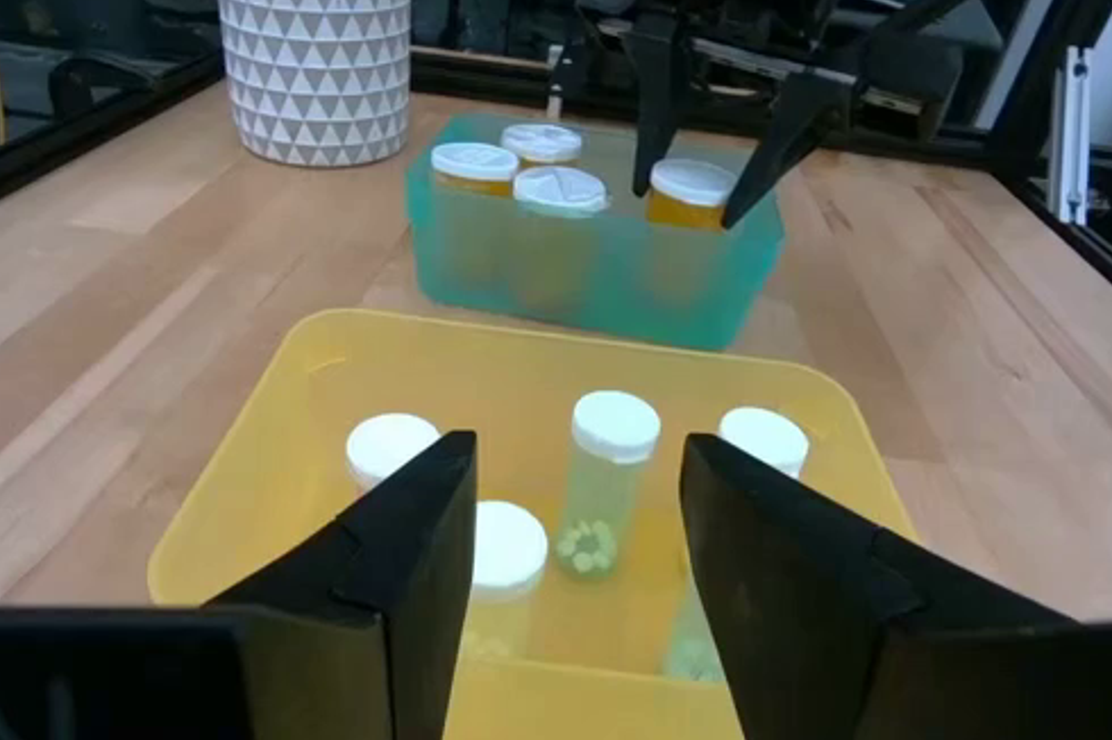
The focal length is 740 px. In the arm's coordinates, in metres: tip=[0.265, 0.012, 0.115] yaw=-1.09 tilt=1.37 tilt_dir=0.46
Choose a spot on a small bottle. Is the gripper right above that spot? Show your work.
Small bottle: at (616, 423)
Where the gripper would land: below the picture
Gap right in the picture ≈ 0.028 m
Gap up in the picture ≈ 0.096 m
Picture right, in the arm's axes = (cos(yaw), sin(yaw)) = (cos(-1.09), sin(-1.09)) = (0.462, -0.887)
Picture up, in the arm's axes = (-sin(yaw), cos(yaw)) = (0.887, 0.462)
Move = gap right * picture right + gap up * picture up = 0.028 * (0.462, -0.887) + 0.096 * (0.887, 0.462) = (0.098, 0.020) m
New position = tip + move = (0.265, 0.012) + (0.098, 0.020) = (0.363, 0.032) m
Length of the move = sqrt(0.098^2 + 0.020^2) = 0.100 m
Lined up (within 0.02 m)? 0.100 >= 0.02, so no
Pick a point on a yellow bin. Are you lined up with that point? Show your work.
Yellow bin: at (491, 380)
Where the gripper would land: below the picture
Gap right in the picture ≈ -0.011 m
Gap up in the picture ≈ 0.135 m
Picture right, in the arm's axes = (cos(yaw), sin(yaw)) = (cos(-1.09), sin(-1.09)) = (0.462, -0.887)
Picture up, in the arm's axes = (-sin(yaw), cos(yaw)) = (0.887, 0.462)
Move = gap right * picture right + gap up * picture up = -0.011 * (0.462, -0.887) + 0.135 * (0.887, 0.462) = (0.115, 0.072) m
New position = tip + move = (0.265, 0.012) + (0.115, 0.072) = (0.380, 0.084) m
Length of the move = sqrt(0.115^2 + 0.072^2) = 0.136 m
Lined up (within 0.02 m)? 0.136 >= 0.02, so no
